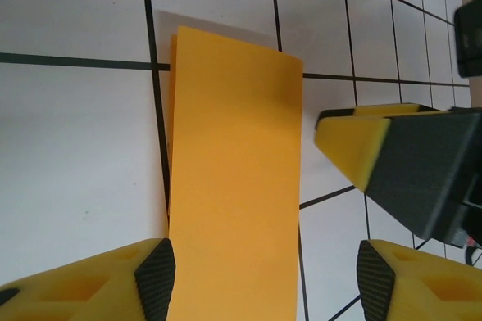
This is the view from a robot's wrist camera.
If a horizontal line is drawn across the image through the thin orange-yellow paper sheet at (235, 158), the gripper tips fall below it.
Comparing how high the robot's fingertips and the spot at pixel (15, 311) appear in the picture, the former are higher.
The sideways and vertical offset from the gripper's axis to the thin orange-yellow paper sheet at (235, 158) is 0.7 inches left and 1.0 inches down.
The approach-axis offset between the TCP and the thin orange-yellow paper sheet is 3.9 inches.
